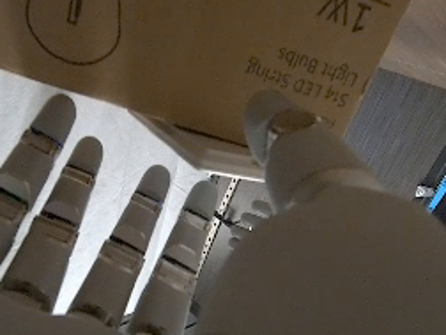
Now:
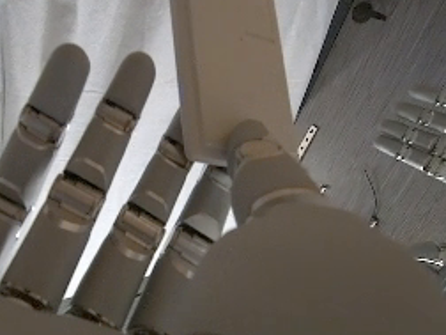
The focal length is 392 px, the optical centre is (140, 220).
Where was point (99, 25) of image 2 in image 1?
[10, 125]
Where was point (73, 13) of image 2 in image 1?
out of view
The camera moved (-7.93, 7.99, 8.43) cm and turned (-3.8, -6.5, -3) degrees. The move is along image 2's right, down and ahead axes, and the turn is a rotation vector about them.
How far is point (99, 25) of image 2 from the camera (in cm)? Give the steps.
Same point in image 1: (10, 125)
Lens distortion: small, but non-square pixels can throw off triangulation
Depth ≈ 65.0 cm
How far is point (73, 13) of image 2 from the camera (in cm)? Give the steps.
Same point in image 1: out of view, so can't triangulate
Depth ≈ 58.6 cm
